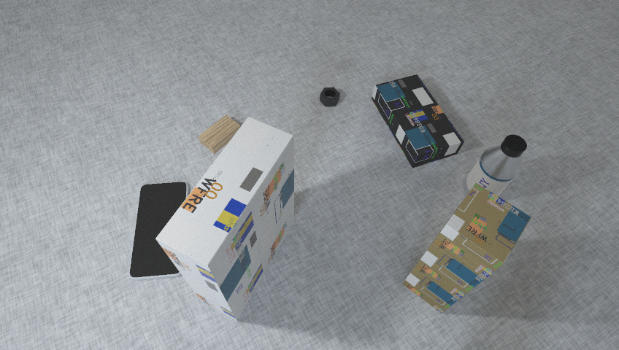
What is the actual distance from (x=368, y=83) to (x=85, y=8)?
62.8cm

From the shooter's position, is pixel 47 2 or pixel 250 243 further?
pixel 47 2

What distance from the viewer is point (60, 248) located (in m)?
0.59

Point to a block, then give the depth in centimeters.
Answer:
(219, 134), 68.3 centimeters

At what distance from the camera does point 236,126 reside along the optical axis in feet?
2.27

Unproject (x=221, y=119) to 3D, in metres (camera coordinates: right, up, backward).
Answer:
(-0.151, 0.095, -0.700)

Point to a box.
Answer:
(235, 218)

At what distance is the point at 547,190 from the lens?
668 mm

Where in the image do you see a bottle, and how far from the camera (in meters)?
[498, 165], 0.575 meters

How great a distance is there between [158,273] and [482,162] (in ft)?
1.60

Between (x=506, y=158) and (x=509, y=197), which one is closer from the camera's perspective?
(x=506, y=158)

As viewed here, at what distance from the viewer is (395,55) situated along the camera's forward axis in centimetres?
82.7

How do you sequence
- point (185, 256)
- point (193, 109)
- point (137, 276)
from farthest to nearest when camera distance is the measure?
point (193, 109), point (137, 276), point (185, 256)

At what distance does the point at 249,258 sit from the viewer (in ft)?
1.56

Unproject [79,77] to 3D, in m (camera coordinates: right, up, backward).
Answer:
(-0.432, 0.183, -0.768)

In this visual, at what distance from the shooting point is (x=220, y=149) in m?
0.69

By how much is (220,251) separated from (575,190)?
59.7 cm

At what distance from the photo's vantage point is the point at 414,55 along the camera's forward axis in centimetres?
82.9

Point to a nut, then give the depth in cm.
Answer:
(329, 100), 73.5 cm

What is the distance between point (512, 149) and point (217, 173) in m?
0.39

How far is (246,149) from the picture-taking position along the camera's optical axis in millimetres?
428
